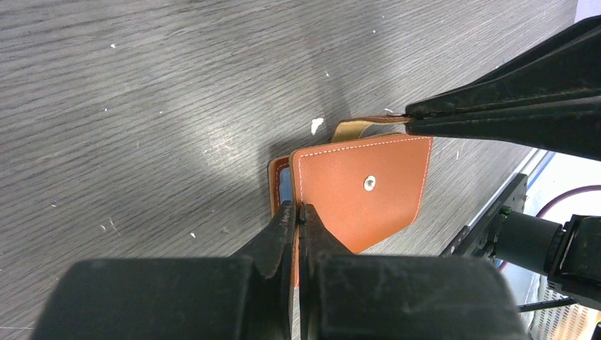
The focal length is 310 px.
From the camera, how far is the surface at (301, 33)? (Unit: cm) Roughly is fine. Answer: 15
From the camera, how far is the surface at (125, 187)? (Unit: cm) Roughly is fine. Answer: 11
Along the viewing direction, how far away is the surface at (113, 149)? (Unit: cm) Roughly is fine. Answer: 11
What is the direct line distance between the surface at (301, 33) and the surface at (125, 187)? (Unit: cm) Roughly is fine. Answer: 10
